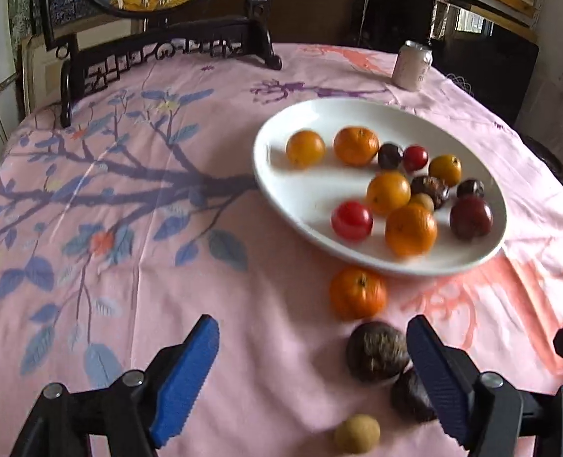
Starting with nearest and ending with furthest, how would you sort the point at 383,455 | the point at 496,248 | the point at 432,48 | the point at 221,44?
1. the point at 383,455
2. the point at 496,248
3. the point at 221,44
4. the point at 432,48

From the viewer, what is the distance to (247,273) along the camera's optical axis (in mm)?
217

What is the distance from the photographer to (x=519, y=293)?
8.36 inches

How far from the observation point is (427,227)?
0.670ft

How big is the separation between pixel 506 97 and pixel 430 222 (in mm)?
1520

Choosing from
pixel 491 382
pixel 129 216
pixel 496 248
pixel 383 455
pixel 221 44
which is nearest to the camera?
pixel 491 382

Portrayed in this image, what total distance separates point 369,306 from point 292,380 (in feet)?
0.219

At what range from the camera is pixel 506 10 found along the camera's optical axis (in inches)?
35.58

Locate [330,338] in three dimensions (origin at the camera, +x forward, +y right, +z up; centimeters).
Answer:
(18.8, 3.1, -7.2)

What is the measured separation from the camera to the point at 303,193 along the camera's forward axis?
26.8 cm

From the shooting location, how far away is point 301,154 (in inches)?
10.71

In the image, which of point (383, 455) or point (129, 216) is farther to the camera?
point (129, 216)

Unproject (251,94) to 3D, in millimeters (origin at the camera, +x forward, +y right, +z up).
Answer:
(406, -46, 192)

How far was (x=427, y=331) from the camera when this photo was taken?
0.095 m

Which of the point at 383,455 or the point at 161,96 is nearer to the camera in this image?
the point at 383,455

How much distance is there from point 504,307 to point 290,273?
0.188 m

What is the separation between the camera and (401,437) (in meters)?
0.142

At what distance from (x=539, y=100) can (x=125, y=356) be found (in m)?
1.868

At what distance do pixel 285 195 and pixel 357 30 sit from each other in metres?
1.115

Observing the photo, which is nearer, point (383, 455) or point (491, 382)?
point (491, 382)

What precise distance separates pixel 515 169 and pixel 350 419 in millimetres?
413

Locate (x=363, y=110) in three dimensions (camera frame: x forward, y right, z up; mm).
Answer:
(350, 99, 148)

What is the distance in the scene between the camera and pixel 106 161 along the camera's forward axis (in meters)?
0.301
